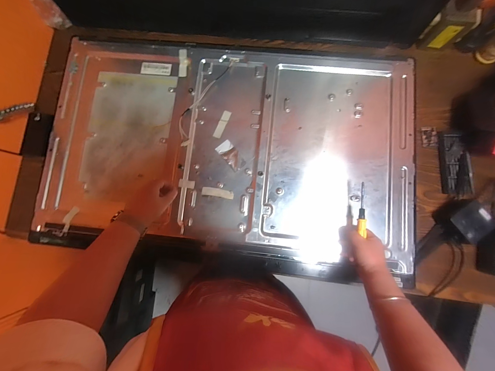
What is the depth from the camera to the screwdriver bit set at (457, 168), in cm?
51.2
